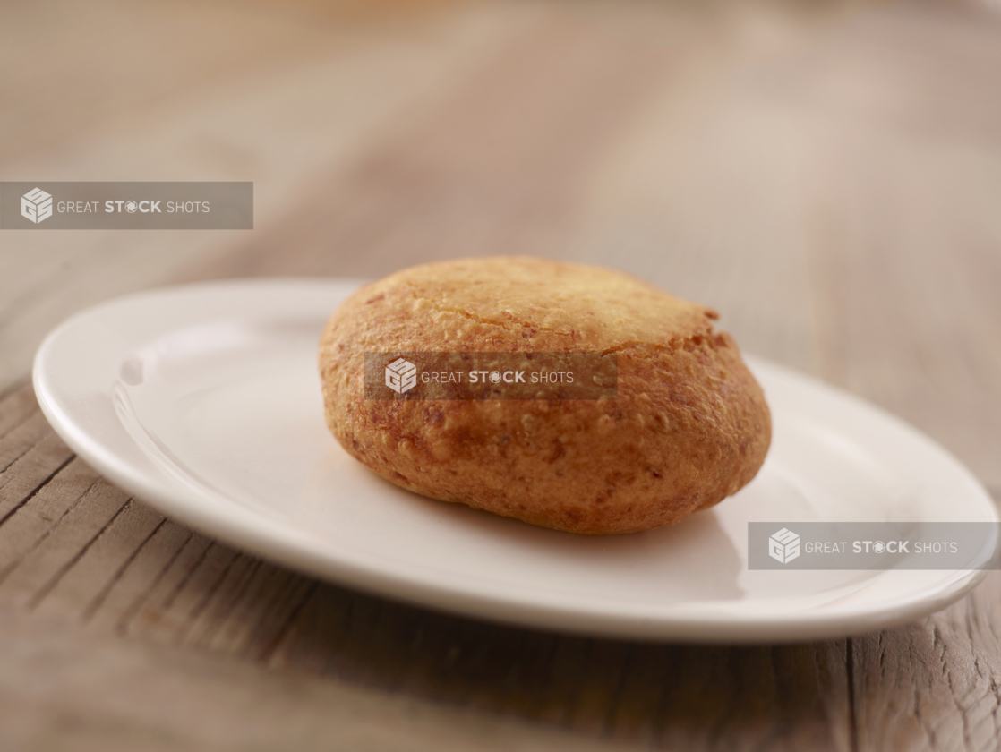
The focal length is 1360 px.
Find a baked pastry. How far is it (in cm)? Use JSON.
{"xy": [548, 441], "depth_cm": 25.2}
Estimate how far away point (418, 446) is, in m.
0.255
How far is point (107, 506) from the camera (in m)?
0.251
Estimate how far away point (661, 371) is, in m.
0.264
